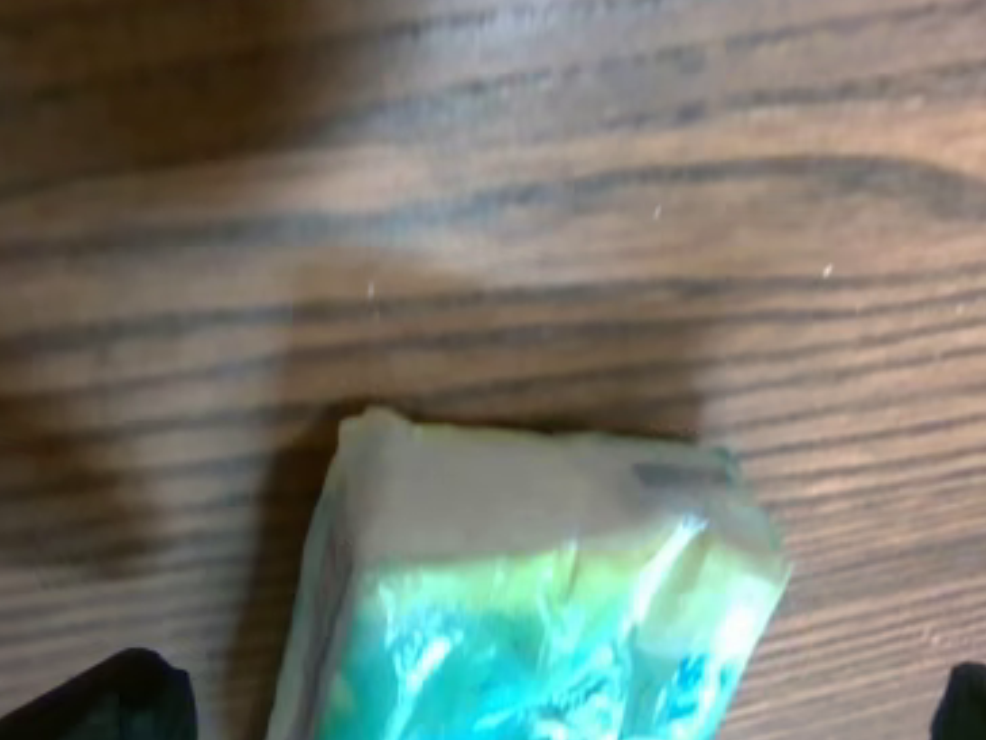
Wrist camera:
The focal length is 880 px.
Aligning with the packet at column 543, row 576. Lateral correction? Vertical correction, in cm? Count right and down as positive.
0.0, -1.7

